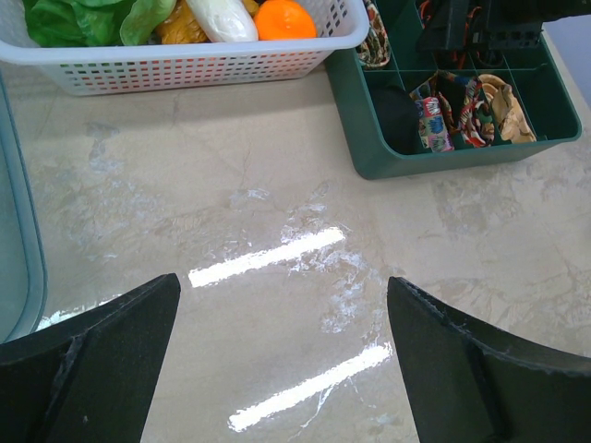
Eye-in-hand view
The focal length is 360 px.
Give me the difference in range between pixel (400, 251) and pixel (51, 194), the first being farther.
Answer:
Looks like 92 millimetres.
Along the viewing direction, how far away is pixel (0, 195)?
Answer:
Roughly 326 millimetres.
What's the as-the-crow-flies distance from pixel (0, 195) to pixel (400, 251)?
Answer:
About 414 millimetres, straight-line.
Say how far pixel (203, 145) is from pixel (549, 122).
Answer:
My estimate is 470 millimetres.
